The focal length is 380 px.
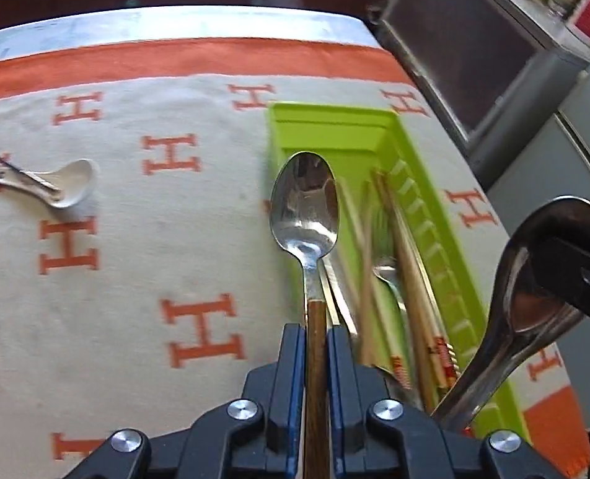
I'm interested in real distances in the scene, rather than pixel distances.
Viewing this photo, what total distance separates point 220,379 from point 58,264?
0.14 metres

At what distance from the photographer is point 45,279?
0.22 meters

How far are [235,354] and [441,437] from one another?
172 mm

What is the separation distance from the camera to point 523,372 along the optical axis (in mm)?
254

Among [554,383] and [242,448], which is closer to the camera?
[242,448]

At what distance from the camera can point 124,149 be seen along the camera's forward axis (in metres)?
0.29

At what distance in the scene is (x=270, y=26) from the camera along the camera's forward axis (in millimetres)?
442

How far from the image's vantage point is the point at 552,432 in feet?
0.75

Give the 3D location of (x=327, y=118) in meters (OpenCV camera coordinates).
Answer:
(0.026, -0.101, 0.305)

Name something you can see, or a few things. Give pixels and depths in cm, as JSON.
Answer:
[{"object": "white ceramic spoon", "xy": [74, 180], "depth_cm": 24.5}, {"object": "green tray", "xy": [327, 121], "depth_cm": 30.8}, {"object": "orange-and-cream cloth", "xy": [17, 276], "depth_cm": 21.3}, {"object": "steel spoon", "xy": [305, 205], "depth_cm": 15.9}, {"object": "fork", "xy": [385, 276], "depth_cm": 27.1}]

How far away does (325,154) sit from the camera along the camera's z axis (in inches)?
12.83

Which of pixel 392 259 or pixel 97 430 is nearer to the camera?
pixel 97 430

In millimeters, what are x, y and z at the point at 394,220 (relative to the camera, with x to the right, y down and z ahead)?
(79, -15, 297)

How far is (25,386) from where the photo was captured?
7.08 inches

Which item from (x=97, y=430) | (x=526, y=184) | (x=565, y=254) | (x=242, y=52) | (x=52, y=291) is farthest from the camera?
(x=526, y=184)

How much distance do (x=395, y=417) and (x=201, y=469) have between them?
0.144 ft

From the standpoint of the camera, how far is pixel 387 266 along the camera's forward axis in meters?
0.28

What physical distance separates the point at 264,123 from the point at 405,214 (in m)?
0.15
